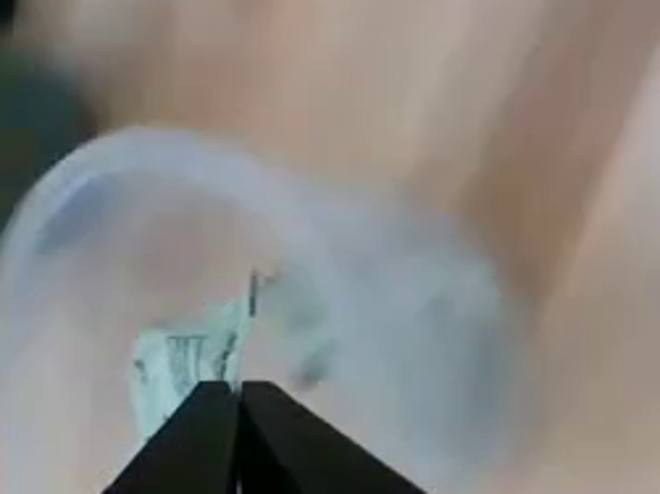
[request] Please report the distance between the lens and point (180, 214). In m, please.
[reply] 0.272 meters or so.
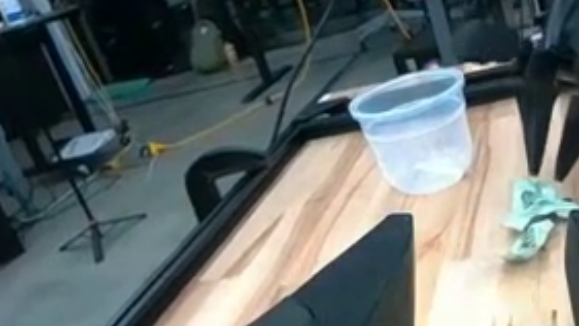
[request] Please report the distance between the lens and point (7, 186). In m, please.
[reply] 3.867 meters or so.
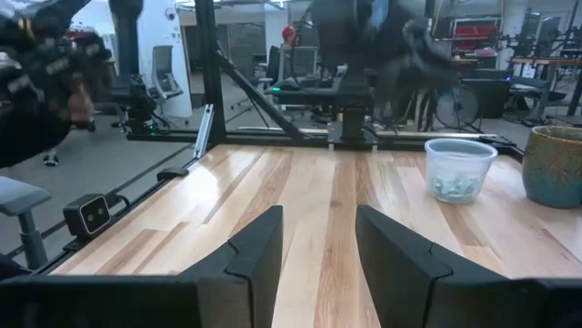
[request] Please report the distance between the lens and the office chair located at (165, 67). In m, please.
[reply] 3.605 meters or so.
